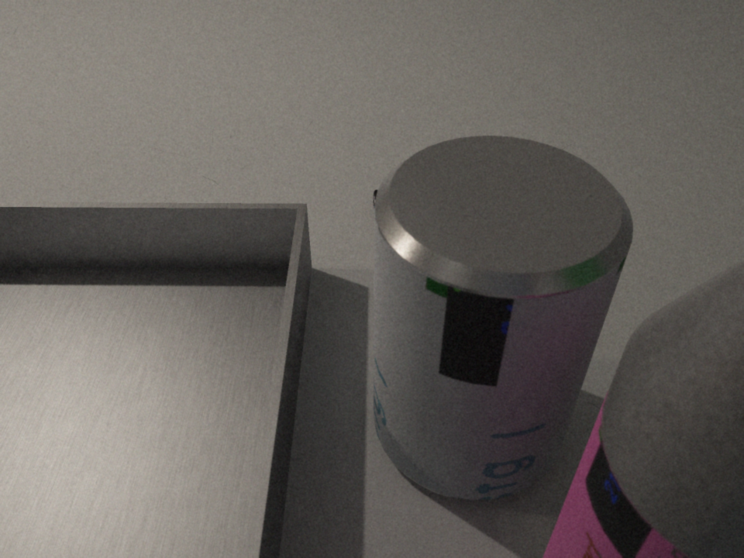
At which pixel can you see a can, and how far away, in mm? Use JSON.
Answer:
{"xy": [488, 308], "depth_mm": 172}

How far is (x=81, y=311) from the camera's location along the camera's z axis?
1.008ft

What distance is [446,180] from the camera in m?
0.198

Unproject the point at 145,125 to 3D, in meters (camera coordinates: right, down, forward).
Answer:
(-0.147, -0.100, 0.434)

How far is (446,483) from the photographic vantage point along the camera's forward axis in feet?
0.763

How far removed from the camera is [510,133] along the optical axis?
0.428 m

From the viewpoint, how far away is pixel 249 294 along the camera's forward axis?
315mm

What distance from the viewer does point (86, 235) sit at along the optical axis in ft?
1.037

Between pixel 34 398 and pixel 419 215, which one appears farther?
pixel 34 398

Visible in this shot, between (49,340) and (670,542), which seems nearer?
(670,542)

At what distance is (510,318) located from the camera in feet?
0.568

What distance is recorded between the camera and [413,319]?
189 millimetres

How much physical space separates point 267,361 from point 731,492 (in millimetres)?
204

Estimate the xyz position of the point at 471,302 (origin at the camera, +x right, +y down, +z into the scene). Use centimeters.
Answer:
(2.6, 0.6, 17.2)

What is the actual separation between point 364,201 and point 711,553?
0.280 m

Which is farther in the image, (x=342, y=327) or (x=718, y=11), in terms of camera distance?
(x=718, y=11)

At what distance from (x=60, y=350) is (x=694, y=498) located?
10.19 inches

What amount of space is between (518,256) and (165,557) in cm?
15.4
